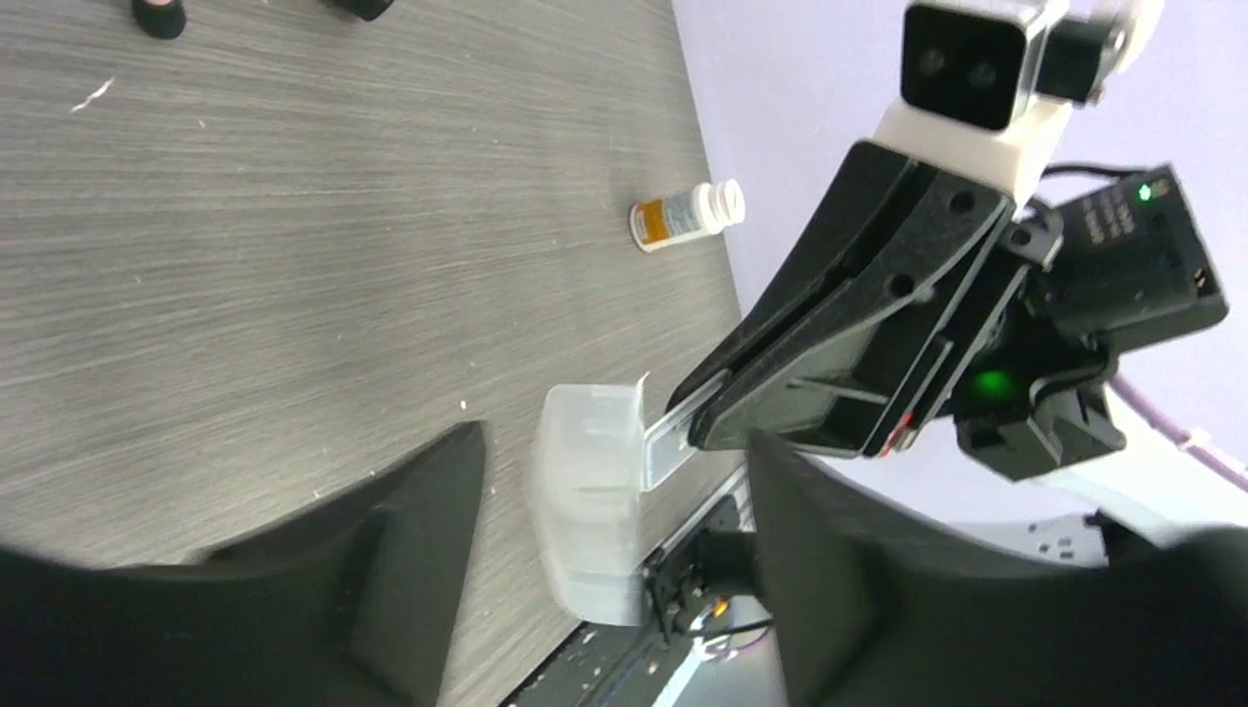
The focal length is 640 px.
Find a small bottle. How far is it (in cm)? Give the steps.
Position in the image: (686, 217)
Endpoints: (632, 228), (743, 200)
Size in pixels = sqrt((743 - 632)^2 + (228 - 200)^2) = 114 px
Real size: about 11.2 cm
Depth = focal length * real size / size in pixels = 640 * 11.2 / 114 = 62.9 cm
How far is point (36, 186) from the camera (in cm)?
24.9
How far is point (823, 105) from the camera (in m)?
0.782
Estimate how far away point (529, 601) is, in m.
0.443
